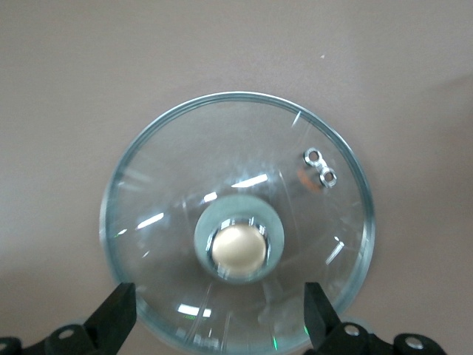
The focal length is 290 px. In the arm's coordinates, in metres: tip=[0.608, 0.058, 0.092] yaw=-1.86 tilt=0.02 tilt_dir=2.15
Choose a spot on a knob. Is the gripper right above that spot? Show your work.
Knob: at (238, 248)
Spot straight below the gripper: (225, 261)
Offset right in the picture ≈ 0.010 m
Offset up in the picture ≈ 0.009 m
Picture right, in the arm's axes = (cos(yaw), sin(yaw)) = (cos(-1.86), sin(-1.86)) = (-0.285, -0.958)
Picture up, in the arm's axes = (-sin(yaw), cos(yaw)) = (0.958, -0.285)
Move = offset right × picture right + offset up × picture up = 0.010 × (-0.285, -0.958) + 0.009 × (0.958, -0.285) = (0.006, -0.012) m
Target = tip + move = (0.608, 0.058) + (0.006, -0.012) = (0.614, 0.046) m
Distance to move = √(0.006² + (-0.012)²) = 0.013 m
Lined up (within 0.02 m)? 0.013 < 0.02, so yes
